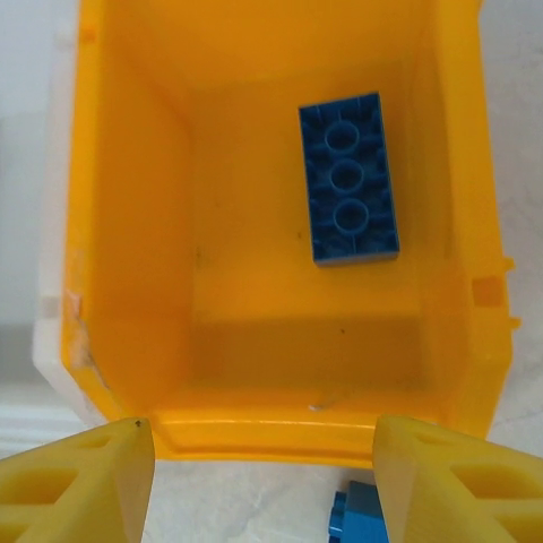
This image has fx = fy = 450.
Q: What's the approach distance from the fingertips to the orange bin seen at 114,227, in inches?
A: roughly 2.6 inches
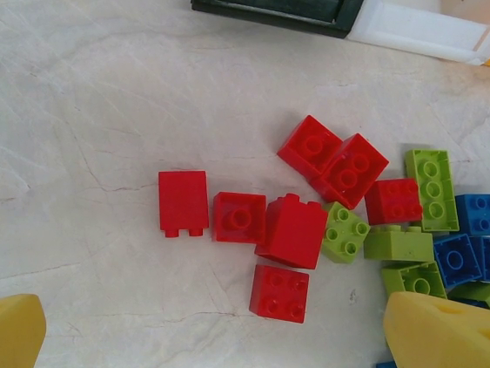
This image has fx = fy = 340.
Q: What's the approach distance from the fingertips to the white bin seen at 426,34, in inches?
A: roughly 8.4 inches
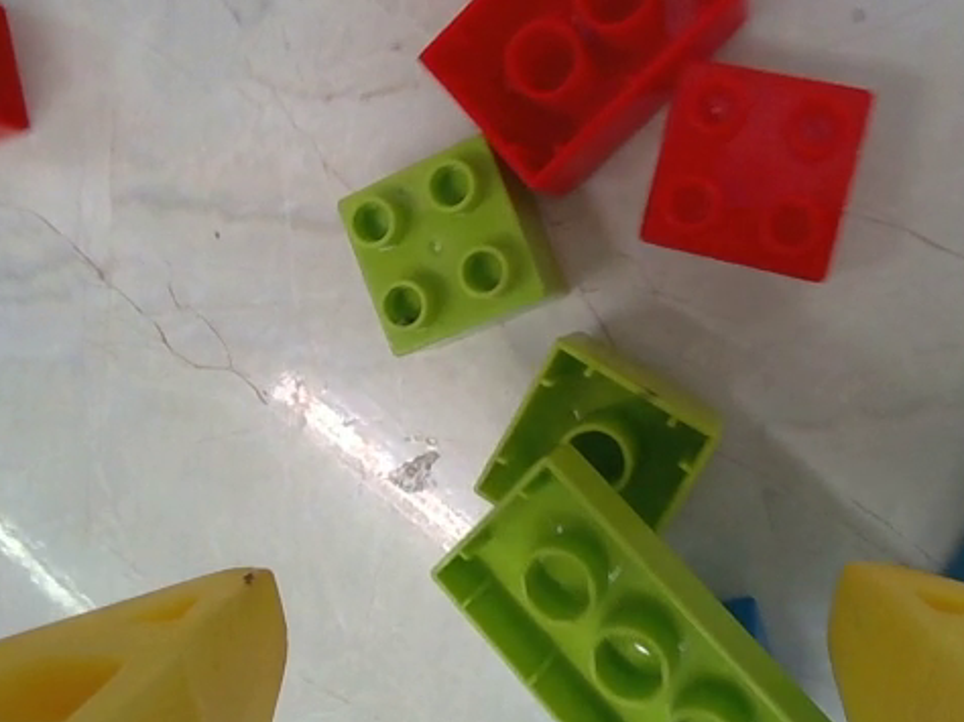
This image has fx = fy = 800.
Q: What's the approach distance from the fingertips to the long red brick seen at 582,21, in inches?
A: roughly 2.9 inches
